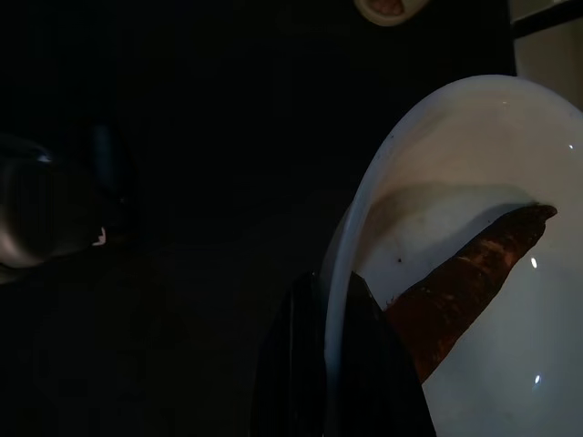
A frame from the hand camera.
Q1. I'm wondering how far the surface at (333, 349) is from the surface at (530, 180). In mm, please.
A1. The straight-line distance between the surface at (530, 180) and the surface at (333, 349) is 121 millimeters.

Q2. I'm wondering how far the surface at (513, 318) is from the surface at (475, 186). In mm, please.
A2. The straight-line distance between the surface at (475, 186) and the surface at (513, 318) is 62 millimeters.

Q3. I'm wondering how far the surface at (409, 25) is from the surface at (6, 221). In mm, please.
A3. The straight-line distance between the surface at (6, 221) and the surface at (409, 25) is 667 millimeters.

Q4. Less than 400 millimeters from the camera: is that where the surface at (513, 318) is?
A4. Yep.

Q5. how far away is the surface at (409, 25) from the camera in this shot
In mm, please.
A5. The distance between the lens and the surface at (409, 25) is 653 millimeters.

